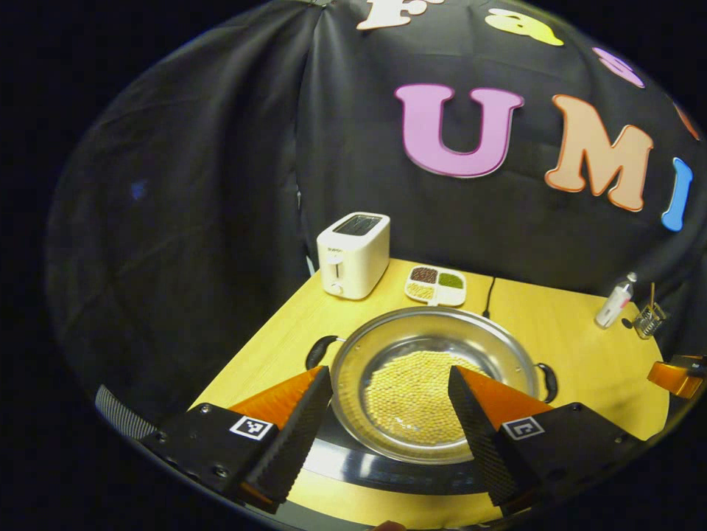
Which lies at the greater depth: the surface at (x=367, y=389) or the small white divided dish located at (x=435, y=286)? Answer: The small white divided dish located at (x=435, y=286)
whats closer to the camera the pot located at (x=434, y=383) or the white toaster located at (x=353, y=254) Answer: The pot
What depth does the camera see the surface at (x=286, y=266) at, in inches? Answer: Approximately 34.6 inches
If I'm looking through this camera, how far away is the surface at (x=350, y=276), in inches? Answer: Approximately 20.6 inches
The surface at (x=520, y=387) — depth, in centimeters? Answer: Approximately 22.7 centimeters
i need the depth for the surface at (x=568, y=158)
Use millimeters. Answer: Approximately 323 millimeters
